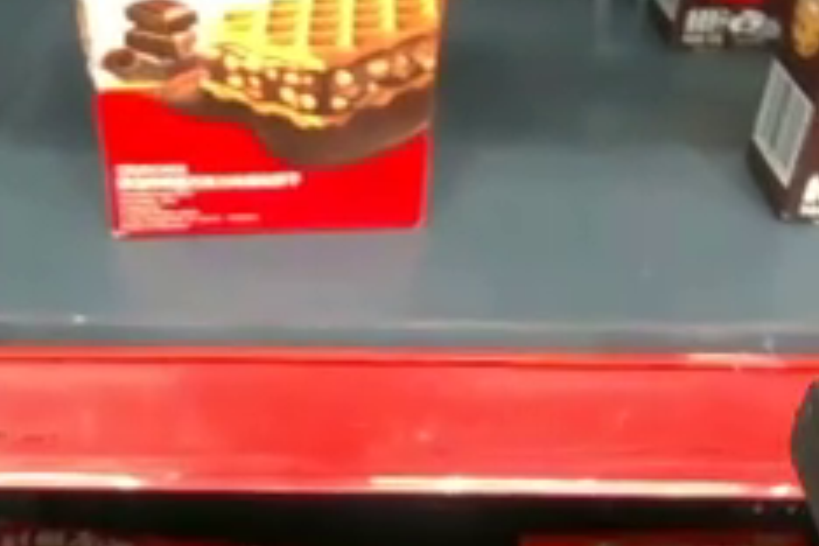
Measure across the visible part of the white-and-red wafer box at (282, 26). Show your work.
Real size: about 9.5 cm
Edge pixels: (82, 26), (442, 26)
Apparent size = 442 - 82 = 360 px
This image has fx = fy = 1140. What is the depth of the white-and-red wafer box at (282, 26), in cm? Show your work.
Depth = focal length * real size / apparent size = 1140 * 9.5 / 360 = 30.1 cm
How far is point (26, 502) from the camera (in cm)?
69.9
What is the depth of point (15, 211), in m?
0.35
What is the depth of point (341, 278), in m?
0.32
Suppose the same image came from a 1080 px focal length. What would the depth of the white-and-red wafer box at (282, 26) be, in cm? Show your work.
Depth = focal length * real size / apparent size = 1080 * 9.5 / 360 = 28.5 cm
